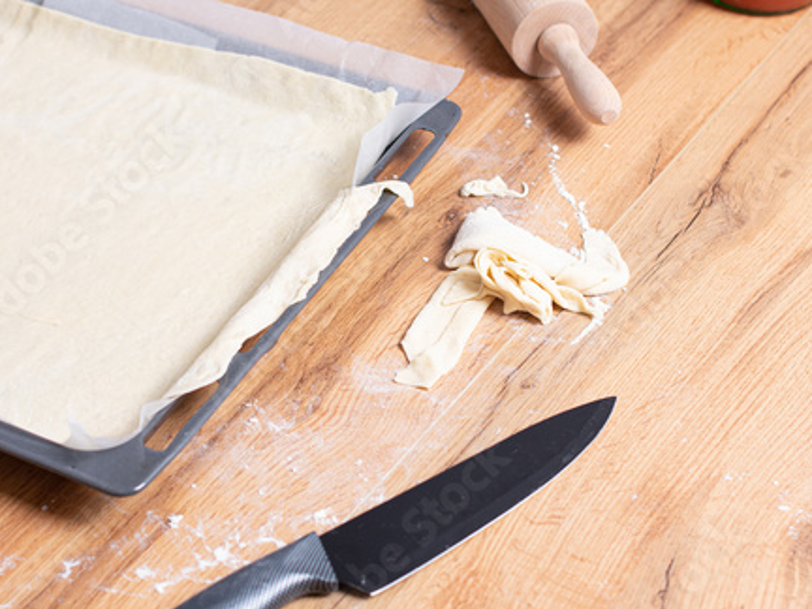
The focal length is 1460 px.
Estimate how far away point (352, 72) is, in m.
1.024
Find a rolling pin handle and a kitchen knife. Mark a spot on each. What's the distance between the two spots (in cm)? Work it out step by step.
Rolling pin handle: at (581, 74), depth ≈ 100.3 cm
Kitchen knife: at (401, 527), depth ≈ 78.8 cm
Difference in the image plane ≈ 31.0 cm
Depth difference = 100.3 − 78.8 = 21.5 cm
Distance = √(difference in the image plane² + depth difference²) = √(31.0² + 21.5²) = 37.7 cm
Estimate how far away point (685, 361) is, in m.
0.878
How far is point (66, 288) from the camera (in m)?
0.910
